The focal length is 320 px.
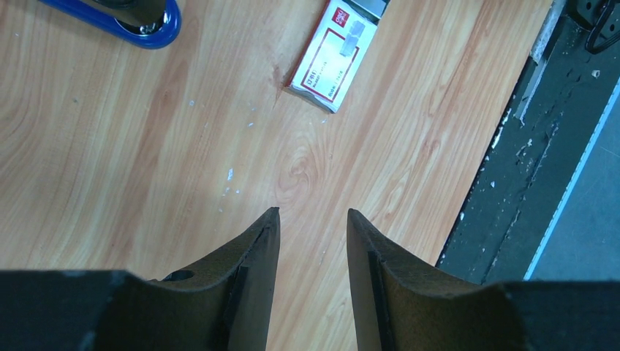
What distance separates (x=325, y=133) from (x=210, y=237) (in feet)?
0.374

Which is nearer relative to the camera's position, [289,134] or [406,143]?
[289,134]

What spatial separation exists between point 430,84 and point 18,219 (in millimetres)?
300

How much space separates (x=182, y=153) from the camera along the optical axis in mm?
210

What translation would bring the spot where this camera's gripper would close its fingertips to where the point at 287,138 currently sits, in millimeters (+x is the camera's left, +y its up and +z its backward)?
(19, 47, -82)

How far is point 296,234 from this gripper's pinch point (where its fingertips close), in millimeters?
106

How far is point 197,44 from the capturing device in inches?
7.83

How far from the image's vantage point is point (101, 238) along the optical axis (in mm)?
206

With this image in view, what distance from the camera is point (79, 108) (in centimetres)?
18.6

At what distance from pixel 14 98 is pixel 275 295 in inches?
8.33

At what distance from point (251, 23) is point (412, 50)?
0.410ft

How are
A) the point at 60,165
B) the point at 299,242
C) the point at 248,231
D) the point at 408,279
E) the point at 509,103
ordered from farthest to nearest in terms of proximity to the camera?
the point at 509,103, the point at 299,242, the point at 60,165, the point at 248,231, the point at 408,279

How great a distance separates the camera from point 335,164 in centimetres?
24.8

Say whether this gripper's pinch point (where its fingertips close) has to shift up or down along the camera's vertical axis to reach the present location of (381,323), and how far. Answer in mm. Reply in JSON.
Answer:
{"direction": "down", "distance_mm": 17}

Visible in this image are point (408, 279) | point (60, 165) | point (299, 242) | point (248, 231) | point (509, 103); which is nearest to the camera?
point (408, 279)

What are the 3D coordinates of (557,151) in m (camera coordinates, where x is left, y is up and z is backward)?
(-0.245, 0.028, -0.317)

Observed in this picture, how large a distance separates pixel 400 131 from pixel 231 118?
0.135 metres

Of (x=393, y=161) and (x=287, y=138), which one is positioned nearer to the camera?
(x=287, y=138)

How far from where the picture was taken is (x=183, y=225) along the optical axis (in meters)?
0.221

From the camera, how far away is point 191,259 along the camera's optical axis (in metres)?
0.228

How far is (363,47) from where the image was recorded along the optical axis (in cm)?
22.2

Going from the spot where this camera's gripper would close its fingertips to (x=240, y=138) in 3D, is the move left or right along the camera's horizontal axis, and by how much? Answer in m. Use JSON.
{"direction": "left", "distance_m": 0.051}

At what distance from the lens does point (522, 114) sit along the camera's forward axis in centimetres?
29.6

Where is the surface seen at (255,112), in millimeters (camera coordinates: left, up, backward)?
(42, 46, -220)

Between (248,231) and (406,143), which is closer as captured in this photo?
(248,231)

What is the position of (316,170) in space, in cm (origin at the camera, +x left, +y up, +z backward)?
(0.0, 0.7, -24.4)

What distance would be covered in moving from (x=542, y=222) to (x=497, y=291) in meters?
0.374
